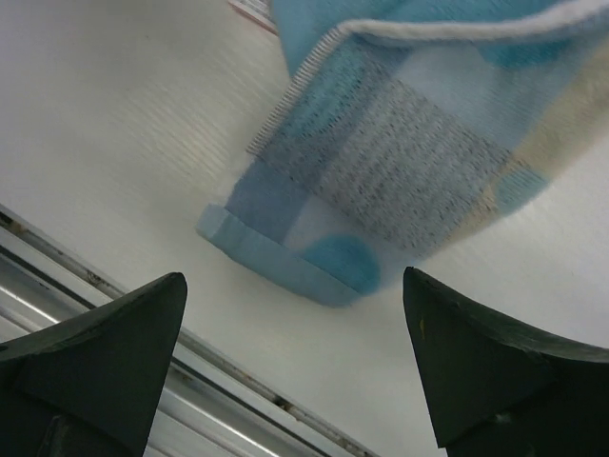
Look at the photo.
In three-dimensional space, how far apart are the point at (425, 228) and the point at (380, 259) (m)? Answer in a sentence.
The distance of the point at (425, 228) from the point at (380, 259) is about 0.028 metres.

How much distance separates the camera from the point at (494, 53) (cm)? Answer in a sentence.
From the viewpoint of this photo, the point at (494, 53) is 16.1 centimetres away.

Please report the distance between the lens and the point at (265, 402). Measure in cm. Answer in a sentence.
Relative to the camera, the point at (265, 402) sits at a depth of 22.6 centimetres.

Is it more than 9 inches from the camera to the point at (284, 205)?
Nope.

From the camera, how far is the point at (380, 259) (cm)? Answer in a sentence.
In this image, the depth of the point at (380, 259) is roughly 19.2 centimetres.

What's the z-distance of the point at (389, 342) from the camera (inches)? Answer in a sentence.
The range from the camera to the point at (389, 342) is 8.3 inches.

